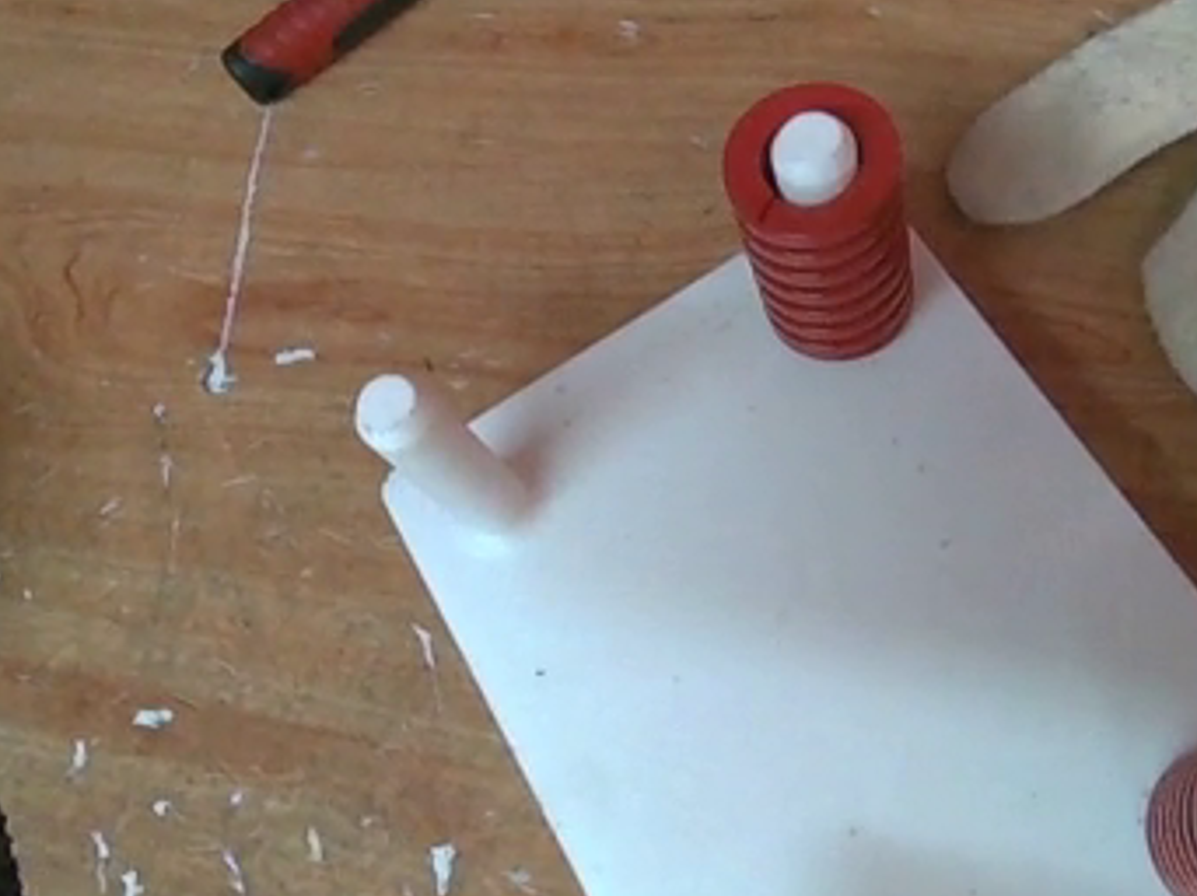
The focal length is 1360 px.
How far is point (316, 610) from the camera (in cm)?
29.0
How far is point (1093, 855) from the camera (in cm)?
22.4
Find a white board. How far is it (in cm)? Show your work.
Pixel: (859, 642)
Endpoints: (563, 852), (1106, 480)
Size in pixels = √((1106 - 563)² + (852 - 480)²) = 658 px
Real size ≈ 11.9 cm
Distance = focal length · real size / size in pixels = 1360 · 11.9 / 658 = 24.6 cm
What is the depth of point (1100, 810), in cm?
22.7
